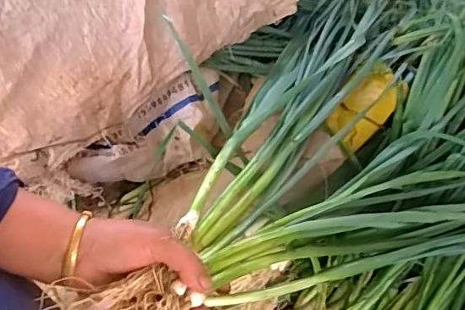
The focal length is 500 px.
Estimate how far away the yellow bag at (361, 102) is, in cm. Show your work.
Edges: (343, 147), (406, 84)
Actual size ≈ 10.5 cm
Size in pixels = √((406 − 343)² + (147 − 84)²) = 89 px
Depth = focal length × actual size / size in pixels = 500 × 10.5 / 89 = 59.0 cm
